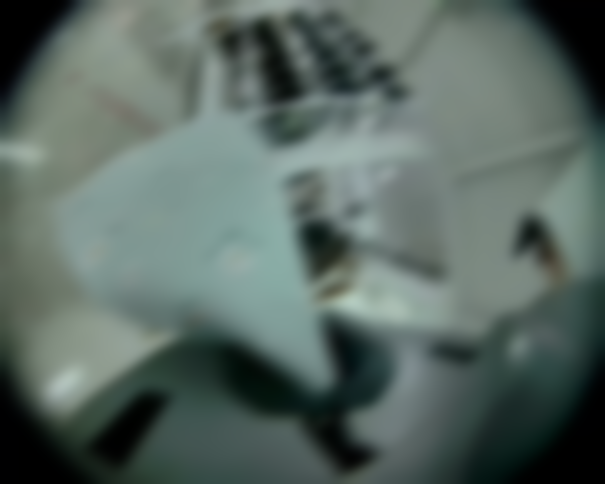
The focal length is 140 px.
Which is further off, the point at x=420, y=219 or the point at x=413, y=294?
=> point at x=420, y=219
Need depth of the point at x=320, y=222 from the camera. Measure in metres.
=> 2.97
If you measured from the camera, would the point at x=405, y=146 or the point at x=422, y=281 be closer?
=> point at x=405, y=146
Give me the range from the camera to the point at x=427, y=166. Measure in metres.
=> 4.09
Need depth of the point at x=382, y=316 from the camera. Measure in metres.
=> 3.47
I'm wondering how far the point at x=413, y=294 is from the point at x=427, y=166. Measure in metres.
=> 4.90
